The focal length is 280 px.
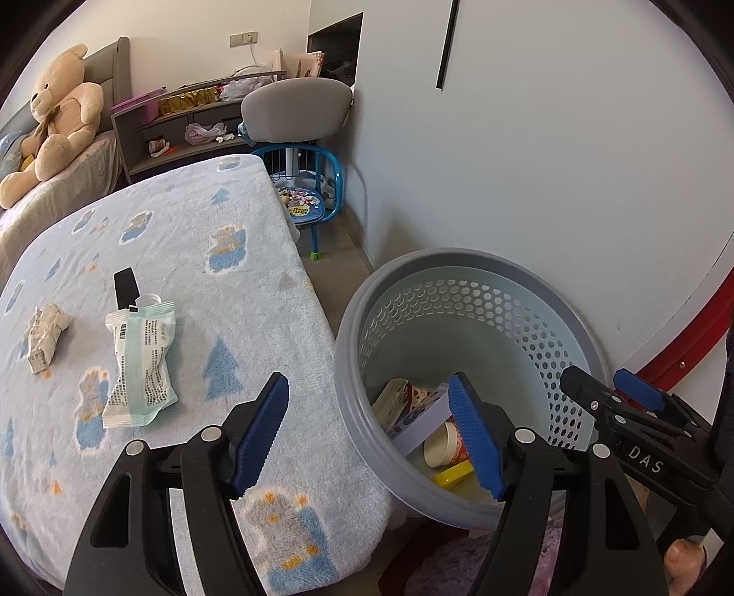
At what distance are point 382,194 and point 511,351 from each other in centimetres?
58.3

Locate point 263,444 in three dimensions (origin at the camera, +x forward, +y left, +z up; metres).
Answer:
(0.078, 0.034, -0.047)

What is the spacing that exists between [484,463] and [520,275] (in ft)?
0.858

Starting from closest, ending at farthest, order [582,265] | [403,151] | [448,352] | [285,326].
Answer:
1. [285,326]
2. [582,265]
3. [448,352]
4. [403,151]

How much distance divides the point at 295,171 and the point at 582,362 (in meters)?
1.130

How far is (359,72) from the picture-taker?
697mm

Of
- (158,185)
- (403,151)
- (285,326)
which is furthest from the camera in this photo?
(403,151)

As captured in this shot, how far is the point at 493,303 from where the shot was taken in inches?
12.42

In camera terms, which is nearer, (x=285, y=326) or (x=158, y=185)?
(x=285, y=326)

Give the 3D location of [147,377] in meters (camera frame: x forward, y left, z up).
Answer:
(0.157, 0.163, -0.056)

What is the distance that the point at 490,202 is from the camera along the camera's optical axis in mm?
398

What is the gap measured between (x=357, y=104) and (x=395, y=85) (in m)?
0.274

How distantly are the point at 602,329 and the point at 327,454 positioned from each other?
0.323m

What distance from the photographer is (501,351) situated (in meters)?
0.339

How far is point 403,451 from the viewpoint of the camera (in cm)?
33.0

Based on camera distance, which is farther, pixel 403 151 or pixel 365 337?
pixel 403 151

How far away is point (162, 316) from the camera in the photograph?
198 mm

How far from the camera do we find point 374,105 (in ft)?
2.205

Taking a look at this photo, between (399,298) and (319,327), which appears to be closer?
(319,327)

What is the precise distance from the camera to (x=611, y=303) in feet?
0.759

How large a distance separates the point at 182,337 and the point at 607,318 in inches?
17.42

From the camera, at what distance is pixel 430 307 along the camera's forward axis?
1.072 feet

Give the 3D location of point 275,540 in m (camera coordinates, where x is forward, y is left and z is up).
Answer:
(0.118, 0.057, -0.148)
